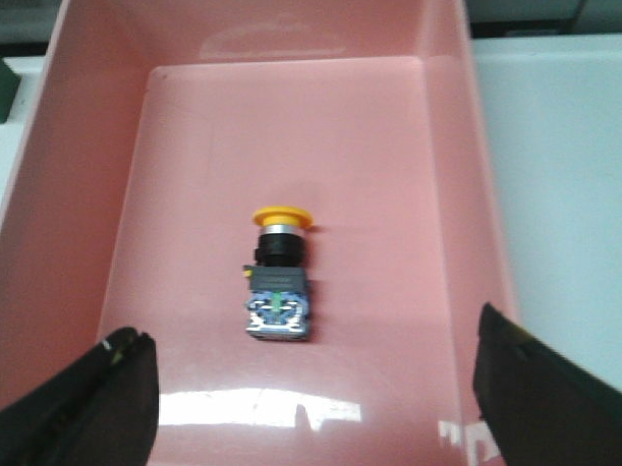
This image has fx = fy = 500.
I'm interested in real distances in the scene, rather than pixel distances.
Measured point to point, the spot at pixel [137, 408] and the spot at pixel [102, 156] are 26.0 centimeters apart.
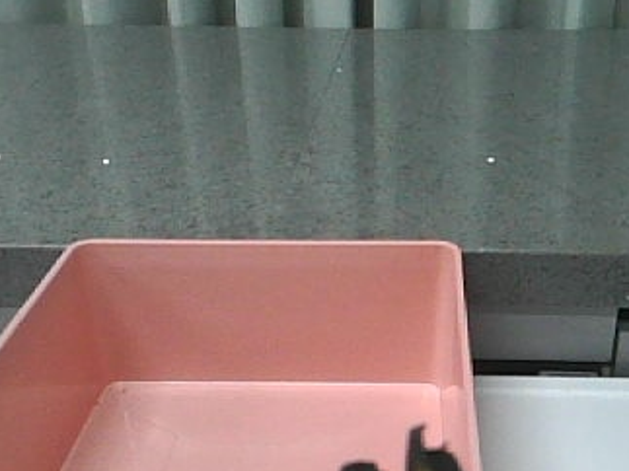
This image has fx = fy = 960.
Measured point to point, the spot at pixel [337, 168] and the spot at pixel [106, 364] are 23.0 centimeters apart.
